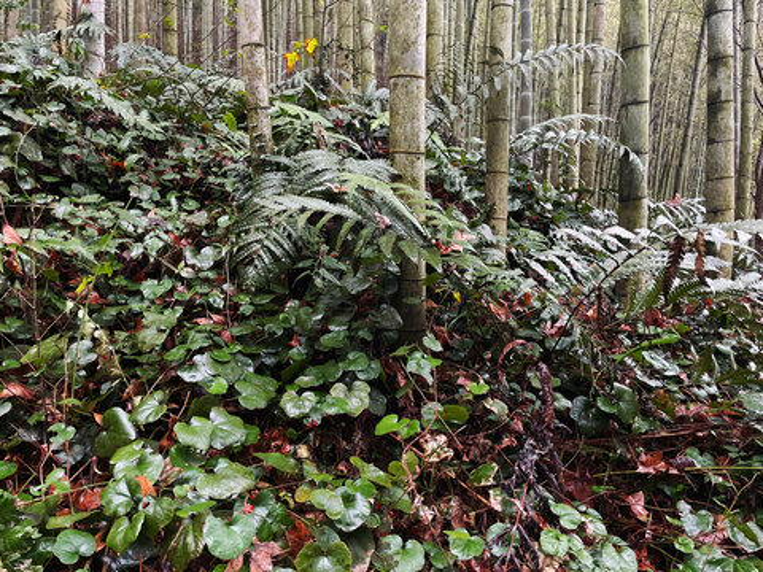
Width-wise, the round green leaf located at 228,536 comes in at 9.4 cm.
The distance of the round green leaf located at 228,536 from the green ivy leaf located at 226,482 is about 10.6 cm.
